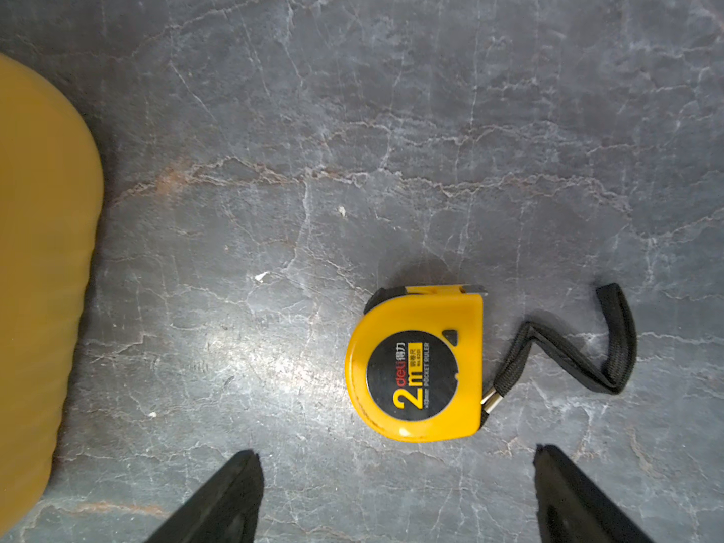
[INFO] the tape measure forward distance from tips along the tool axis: 0.042 m
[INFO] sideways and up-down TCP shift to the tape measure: 0.006 m right, 0.006 m up
